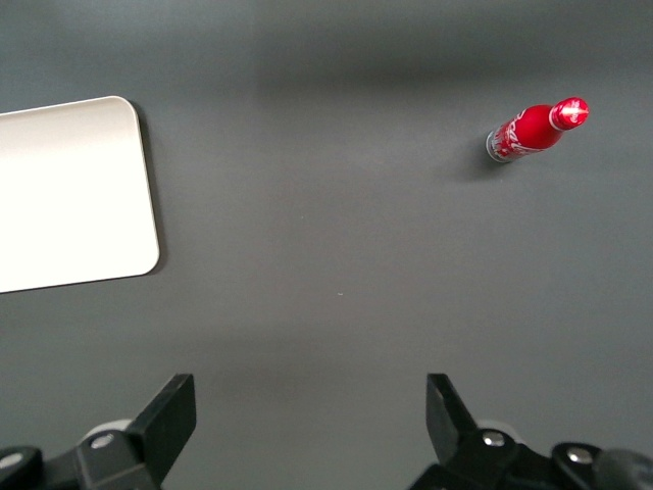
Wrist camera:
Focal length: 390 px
- How far off is the tray located at column 71, row 195 from whoever took this picture, in metres? No need to be exact.
- 0.60 metres.
- In this picture, how far from the camera is the coke bottle located at column 531, row 129, in metres? No need to be exact.
- 0.43 metres.
- Tell me the distance between the camera and pixel column 117, row 344. I need it in metres. No need to be exact.
- 0.61 metres.
- How distant is the coke bottle located at column 531, row 129 from the tray located at column 71, row 195, in metres? No need to be exact.
- 0.64 metres.
- Looking at this photo, what's the depth of pixel column 447, row 307, in metres? No need to be exact.
- 0.58 metres.
- Camera distance of pixel column 554, row 404, in metres? No need to be exact.
- 0.58 metres.
- what is distance of pixel column 257, row 457 to the camera
I need it in metres. No need to be exact.
- 0.61 metres.
- Depth of pixel column 308, row 90 from the viewer, in metres? No need to be exact.
- 0.56 metres.
